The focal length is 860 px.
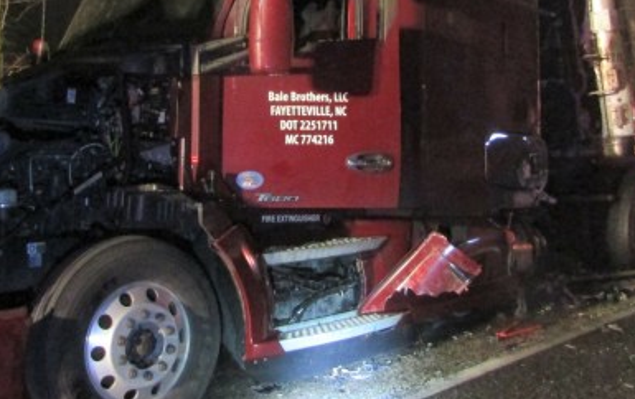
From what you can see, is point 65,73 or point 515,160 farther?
point 515,160

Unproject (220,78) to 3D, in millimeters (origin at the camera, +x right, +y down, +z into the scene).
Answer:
(-508, -632, 4440)

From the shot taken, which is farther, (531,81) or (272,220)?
(531,81)

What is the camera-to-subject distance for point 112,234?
164 inches

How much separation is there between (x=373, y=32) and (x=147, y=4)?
1.41 m

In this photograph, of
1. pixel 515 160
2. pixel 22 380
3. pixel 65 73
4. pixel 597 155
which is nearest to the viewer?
pixel 22 380

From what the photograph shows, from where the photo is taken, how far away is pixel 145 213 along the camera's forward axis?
13.8 ft

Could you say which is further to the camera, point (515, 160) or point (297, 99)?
point (515, 160)

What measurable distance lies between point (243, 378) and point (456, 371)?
1.25 metres

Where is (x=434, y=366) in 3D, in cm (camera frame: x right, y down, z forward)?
(70, 100, 524)

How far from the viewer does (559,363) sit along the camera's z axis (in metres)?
5.20

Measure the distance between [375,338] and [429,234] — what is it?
1.00 meters

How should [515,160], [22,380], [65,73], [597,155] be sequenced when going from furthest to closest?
[597,155]
[515,160]
[65,73]
[22,380]

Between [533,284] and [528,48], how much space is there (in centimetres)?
198

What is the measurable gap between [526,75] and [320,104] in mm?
1987

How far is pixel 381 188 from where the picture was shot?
5014mm

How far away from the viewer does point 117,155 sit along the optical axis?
173 inches

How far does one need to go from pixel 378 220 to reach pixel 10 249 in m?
2.15

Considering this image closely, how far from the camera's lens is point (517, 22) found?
233 inches

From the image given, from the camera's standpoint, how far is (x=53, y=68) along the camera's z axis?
4.42 metres

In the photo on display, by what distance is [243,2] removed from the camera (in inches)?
181

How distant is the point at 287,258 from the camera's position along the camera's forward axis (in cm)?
463

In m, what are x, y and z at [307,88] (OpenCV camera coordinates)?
(-0.06, -0.61, 4.66)
